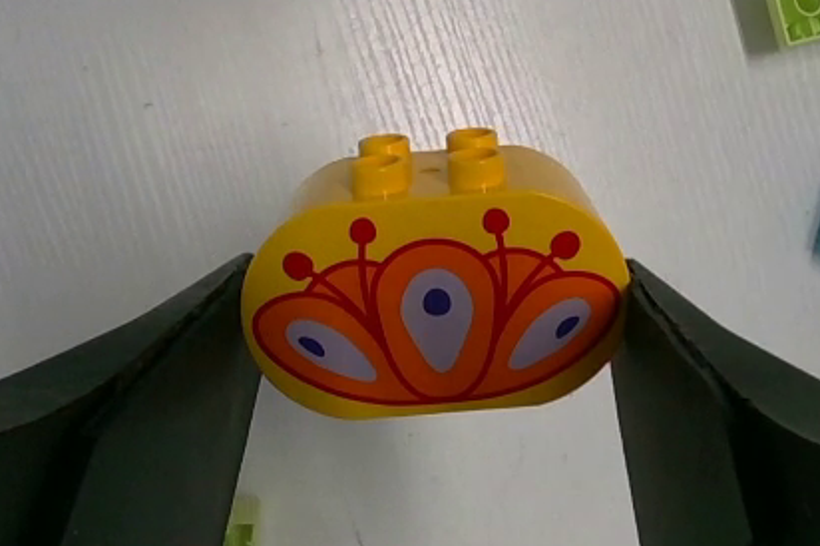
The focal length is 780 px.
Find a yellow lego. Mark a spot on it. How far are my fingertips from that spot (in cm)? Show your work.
Where the fingertips would meet: at (439, 276), depth ≈ 14.9 cm
Yellow lego: at (452, 277), depth ≈ 12.3 cm
Ahead = object depth - fingertip depth = 12.3 - 14.9 = -2.6 cm
Right of the fingertips ≈ 0.3 cm
Down from the fingertips ≈ -0.3 cm
Total distance = sqrt(ahead^2 + right^2 + down^2) = sqrt((-2.6)^2 + 0.3^2 + (-0.3)^2) = 2.6 cm
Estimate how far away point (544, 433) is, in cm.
29.4
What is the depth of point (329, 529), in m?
0.277
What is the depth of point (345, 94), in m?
0.285
